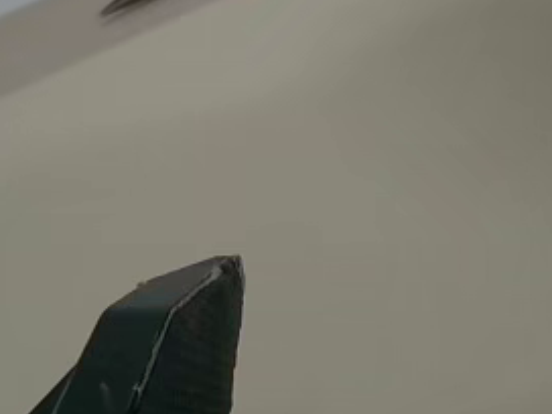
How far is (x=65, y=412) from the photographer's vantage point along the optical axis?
68 mm

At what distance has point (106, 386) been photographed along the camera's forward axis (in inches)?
2.75

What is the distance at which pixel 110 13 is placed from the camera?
0.51 m

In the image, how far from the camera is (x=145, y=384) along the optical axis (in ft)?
0.23

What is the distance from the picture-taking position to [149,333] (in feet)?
0.25
